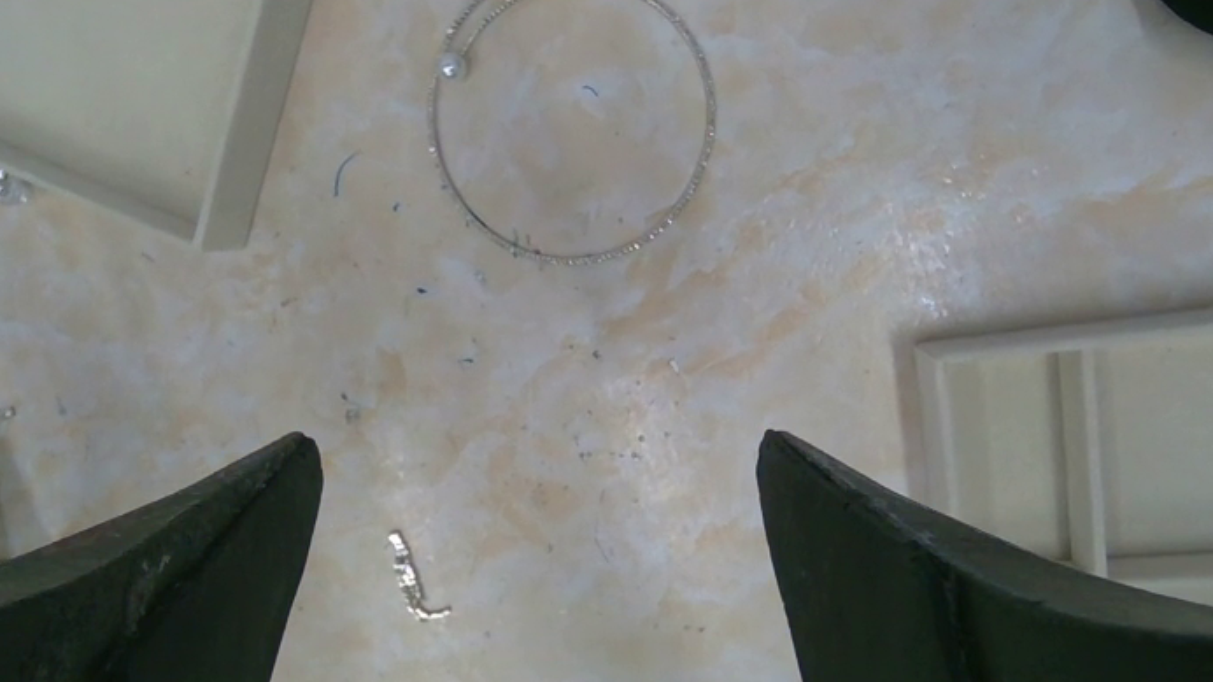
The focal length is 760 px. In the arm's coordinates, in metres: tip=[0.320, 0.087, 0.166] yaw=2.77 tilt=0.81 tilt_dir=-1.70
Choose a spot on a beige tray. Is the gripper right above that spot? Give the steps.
Beige tray: pixel (79, 41)
Going straight down, the gripper lands at: (641, 364)
Offset right in the picture ≈ -0.247 m
Offset up in the picture ≈ 0.136 m
Picture right, in the arm's axes = (cos(yaw), sin(yaw)) = (cos(2.77), sin(2.77)) = (-0.932, 0.363)
Picture up, in the arm's axes = (-sin(yaw), cos(yaw)) = (-0.363, -0.932)
Move = offset right × picture right + offset up × picture up = -0.247 × (-0.932, 0.363) + 0.136 × (-0.363, -0.932) = (0.181, -0.216) m
New position = tip + move = (0.320, 0.087) + (0.181, -0.216) = (0.501, -0.129) m
Distance to move = √(0.181² + (-0.216)²) = 0.282 m
Lined up (within 0.02 m)? 0.282 ≥ 0.02, so no
